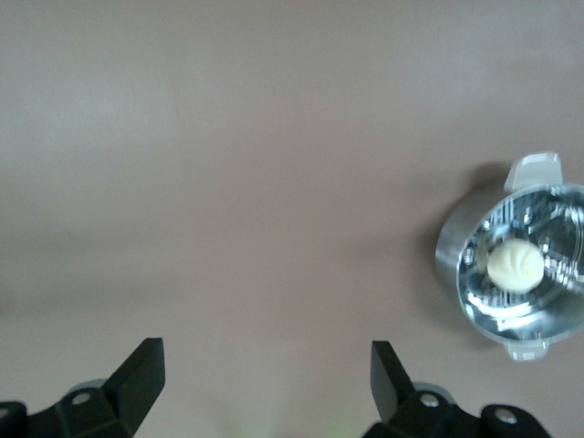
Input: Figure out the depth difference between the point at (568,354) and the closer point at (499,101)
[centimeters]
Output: 11.1 centimetres
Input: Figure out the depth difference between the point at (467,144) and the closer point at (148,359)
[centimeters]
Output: 38.6 centimetres
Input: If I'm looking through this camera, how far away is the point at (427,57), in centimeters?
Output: 48.7 centimetres
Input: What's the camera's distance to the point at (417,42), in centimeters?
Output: 48.2 centimetres
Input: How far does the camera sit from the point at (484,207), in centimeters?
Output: 47.9 centimetres
